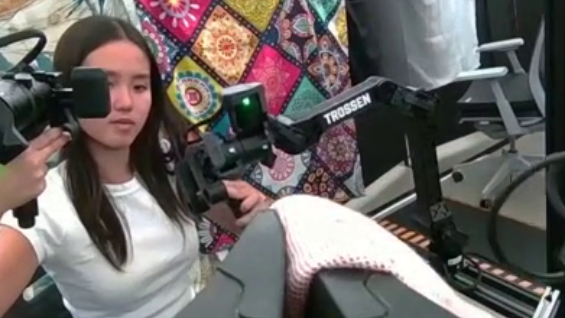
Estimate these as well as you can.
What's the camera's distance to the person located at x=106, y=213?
0.867 m
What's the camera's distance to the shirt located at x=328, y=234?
0.089 m
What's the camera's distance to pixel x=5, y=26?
1.833 m
